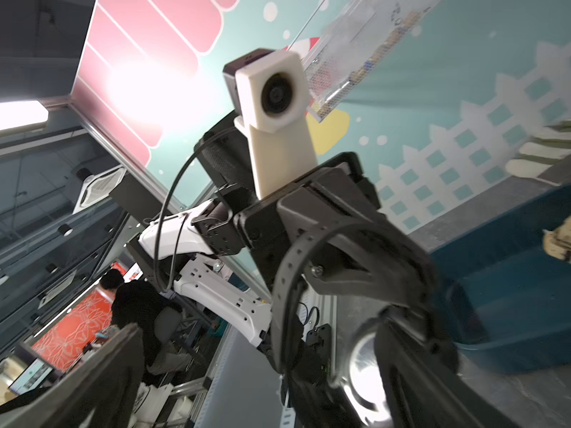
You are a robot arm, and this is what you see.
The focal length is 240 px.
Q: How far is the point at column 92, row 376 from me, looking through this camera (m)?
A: Around 0.063 m.
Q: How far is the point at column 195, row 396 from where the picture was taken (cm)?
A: It's roughly 80.1 cm from the lens.
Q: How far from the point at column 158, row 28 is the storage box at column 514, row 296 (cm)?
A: 83.1 cm or so.
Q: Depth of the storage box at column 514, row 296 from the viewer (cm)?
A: Estimated at 36.3 cm.
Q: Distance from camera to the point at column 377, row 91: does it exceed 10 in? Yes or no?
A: Yes
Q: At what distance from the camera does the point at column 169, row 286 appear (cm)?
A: It's 42.3 cm away.
